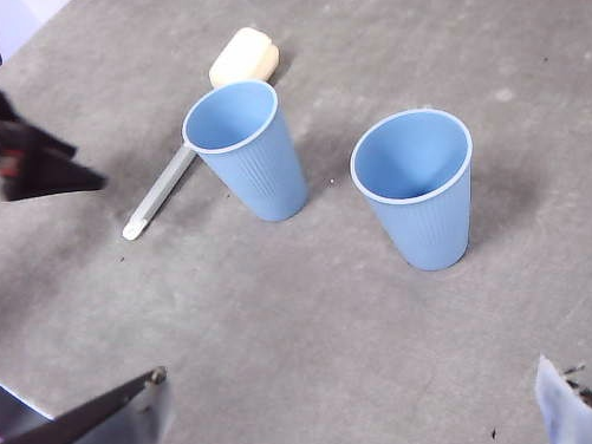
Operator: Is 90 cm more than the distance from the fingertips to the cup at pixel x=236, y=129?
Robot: yes
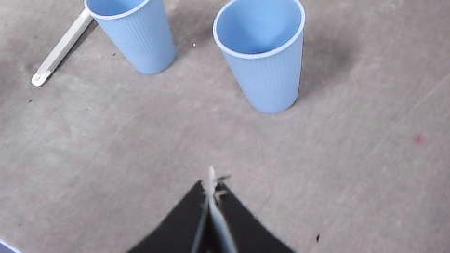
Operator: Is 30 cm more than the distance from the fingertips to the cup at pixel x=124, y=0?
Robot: no
